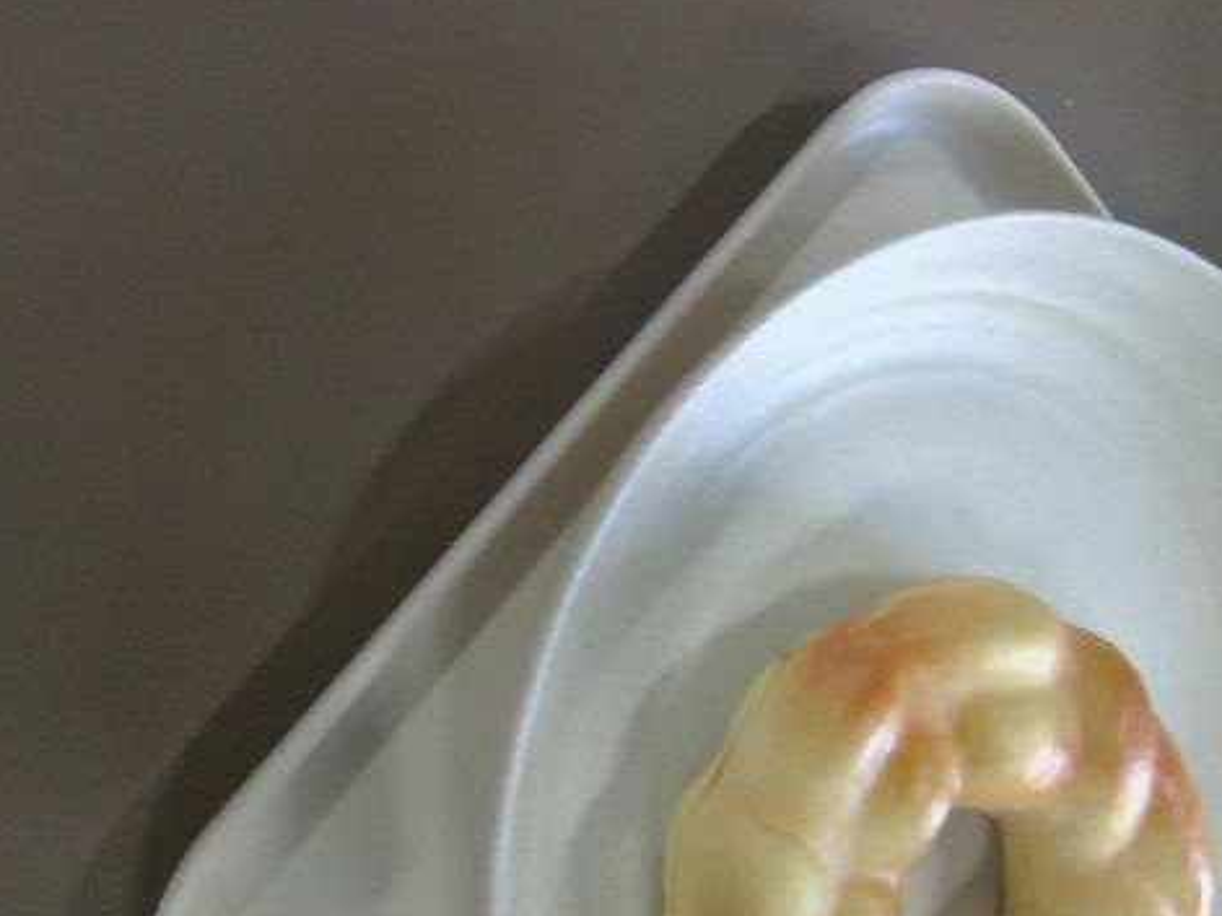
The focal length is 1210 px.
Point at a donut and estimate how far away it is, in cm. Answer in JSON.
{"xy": [958, 696], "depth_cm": 16.3}
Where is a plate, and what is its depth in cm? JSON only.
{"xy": [1044, 400], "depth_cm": 23.8}
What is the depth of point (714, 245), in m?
0.205
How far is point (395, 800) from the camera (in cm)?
17.5
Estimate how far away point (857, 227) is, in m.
0.218
